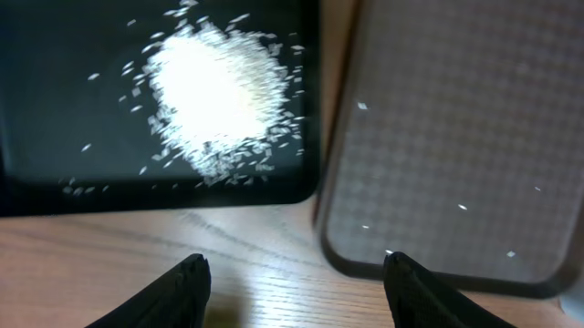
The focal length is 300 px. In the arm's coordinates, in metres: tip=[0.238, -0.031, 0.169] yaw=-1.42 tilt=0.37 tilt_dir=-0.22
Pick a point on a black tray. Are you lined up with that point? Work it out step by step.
Black tray: pixel (67, 39)
Where the gripper would land: (265, 180)
Gap right in the picture ~ -0.158 m
Gap up in the picture ~ 0.116 m
Picture right, in the arm's axes = (cos(yaw), sin(yaw)) = (cos(-1.42), sin(-1.42)) = (0.150, -0.989)
Picture up, in the arm's axes = (-sin(yaw), cos(yaw)) = (0.989, 0.150)
Move = gap right * picture right + gap up * picture up = -0.158 * (0.150, -0.989) + 0.116 * (0.989, 0.150) = (0.091, 0.174) m
New position = tip + move = (0.238, -0.031) + (0.091, 0.174) = (0.329, 0.143) m
Distance to move = sqrt(0.091**2 + 0.174**2) = 0.196 m
Lined up (within 0.02 m)? 0.196 >= 0.02, so no
